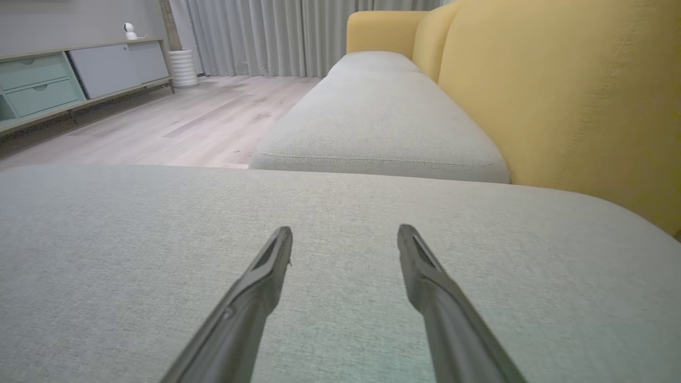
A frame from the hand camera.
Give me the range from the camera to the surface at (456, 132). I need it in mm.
582 mm

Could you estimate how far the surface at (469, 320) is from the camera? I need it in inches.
2.6 in

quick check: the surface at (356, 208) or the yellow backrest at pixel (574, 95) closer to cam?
The surface at (356, 208)

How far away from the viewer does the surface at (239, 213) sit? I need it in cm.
28.0 cm

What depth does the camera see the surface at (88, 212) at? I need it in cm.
28.7 cm

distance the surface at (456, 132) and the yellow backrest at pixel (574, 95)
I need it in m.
0.212 m

